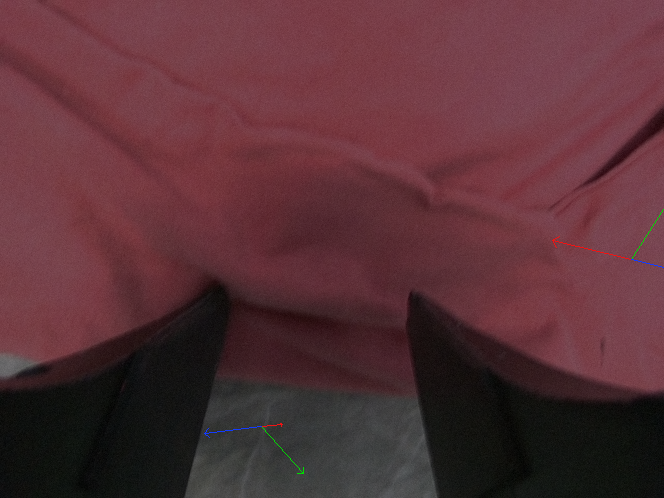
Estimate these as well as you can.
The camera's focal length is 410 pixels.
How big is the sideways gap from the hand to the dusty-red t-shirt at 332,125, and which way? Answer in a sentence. The lateral move that lines the hand up with the dusty-red t-shirt at 332,125 is 0.6 cm right.
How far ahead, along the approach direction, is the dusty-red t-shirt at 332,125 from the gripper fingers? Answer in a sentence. Only counting the approach direction, the dusty-red t-shirt at 332,125 is forward of the fingertip plane by 5.5 cm.
